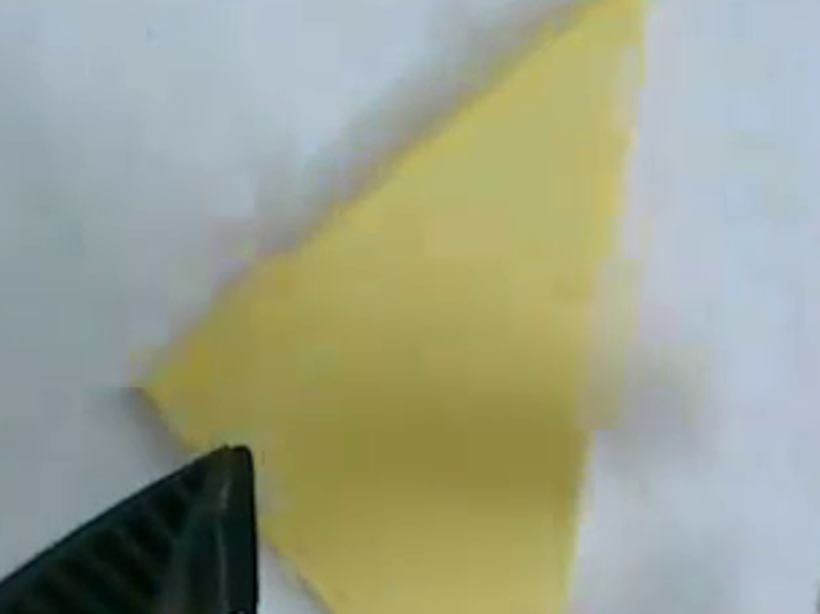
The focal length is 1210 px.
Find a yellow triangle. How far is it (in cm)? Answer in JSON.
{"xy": [393, 367], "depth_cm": 14.8}
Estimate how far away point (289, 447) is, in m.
0.150
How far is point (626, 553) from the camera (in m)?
0.154
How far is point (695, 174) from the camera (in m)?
0.144
